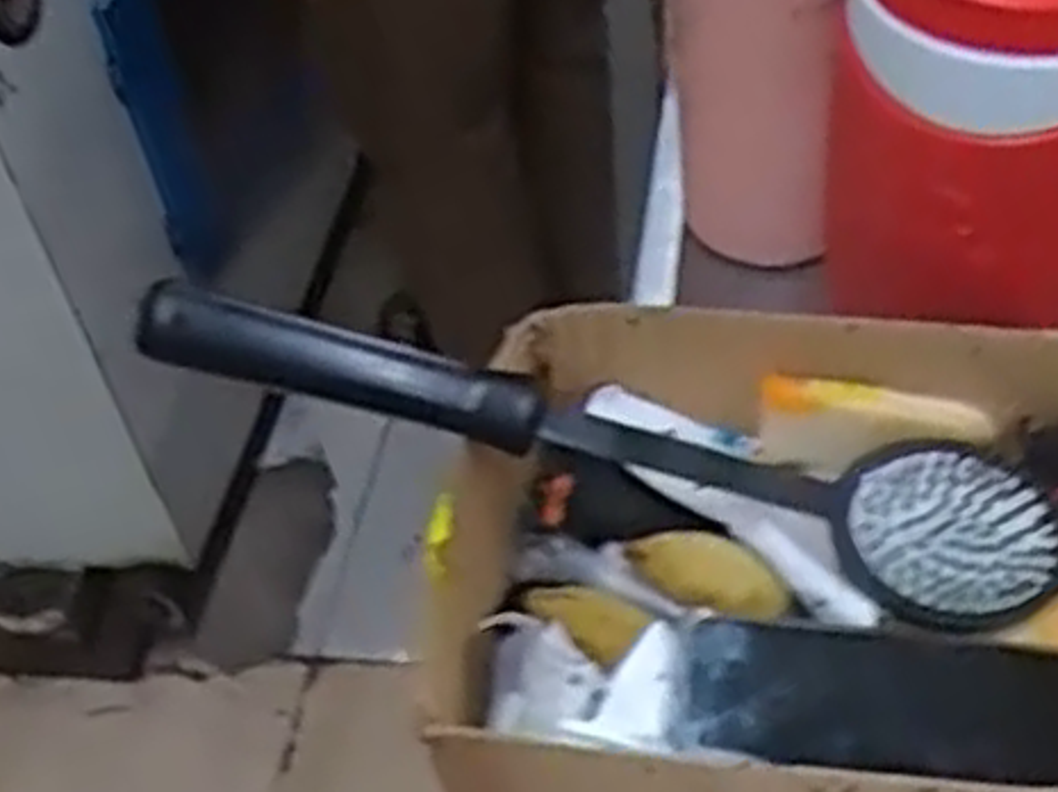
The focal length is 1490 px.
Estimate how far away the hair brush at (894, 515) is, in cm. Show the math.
Opposite edges: (167, 280), (1050, 590)
Real size across the view: about 35.1 cm
Apparent size = sqrt((1050 - 167)^2 + (590 - 280)^2) = 936 px
Depth = focal length * real size / apparent size = 1490 * 35.1 / 936 = 55.9 cm
